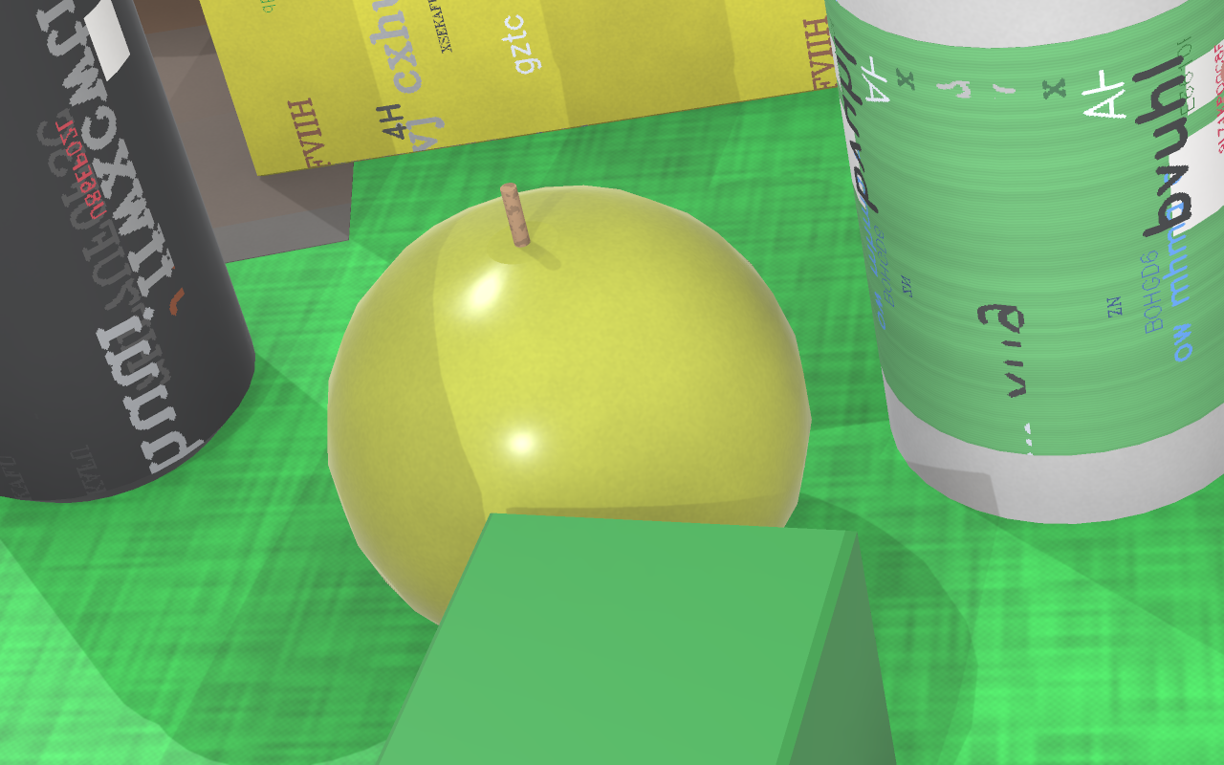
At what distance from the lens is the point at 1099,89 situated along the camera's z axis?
35.4 centimetres

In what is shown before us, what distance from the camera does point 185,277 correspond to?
44.5cm

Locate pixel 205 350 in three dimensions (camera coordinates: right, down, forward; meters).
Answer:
(-0.075, -0.006, 0.453)

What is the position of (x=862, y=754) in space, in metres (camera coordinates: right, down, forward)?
(0.035, 0.052, 0.342)

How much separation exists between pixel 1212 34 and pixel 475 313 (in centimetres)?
11.5

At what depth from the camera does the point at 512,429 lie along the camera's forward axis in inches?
14.04

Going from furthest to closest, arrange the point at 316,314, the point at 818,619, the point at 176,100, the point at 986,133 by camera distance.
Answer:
the point at 176,100
the point at 316,314
the point at 986,133
the point at 818,619

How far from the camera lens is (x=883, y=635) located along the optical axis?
0.39 metres

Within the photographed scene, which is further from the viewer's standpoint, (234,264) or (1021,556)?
(234,264)

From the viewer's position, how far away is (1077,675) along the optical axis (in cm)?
37.9

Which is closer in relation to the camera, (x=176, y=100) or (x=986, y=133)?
(x=986, y=133)

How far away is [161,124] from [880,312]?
5.21 inches

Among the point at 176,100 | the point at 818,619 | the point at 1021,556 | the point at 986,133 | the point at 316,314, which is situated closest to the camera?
the point at 818,619

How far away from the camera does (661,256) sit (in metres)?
0.37

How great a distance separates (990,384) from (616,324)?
68mm

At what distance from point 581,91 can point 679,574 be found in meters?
0.21

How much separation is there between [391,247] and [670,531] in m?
0.18

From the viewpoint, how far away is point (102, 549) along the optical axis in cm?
44.9

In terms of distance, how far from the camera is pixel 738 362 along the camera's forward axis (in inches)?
14.48

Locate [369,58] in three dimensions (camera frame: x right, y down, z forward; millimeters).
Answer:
(-52, -69, 521)

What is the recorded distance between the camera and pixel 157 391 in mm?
446

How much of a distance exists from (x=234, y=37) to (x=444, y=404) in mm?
184

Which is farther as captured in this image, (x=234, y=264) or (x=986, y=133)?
(x=234, y=264)
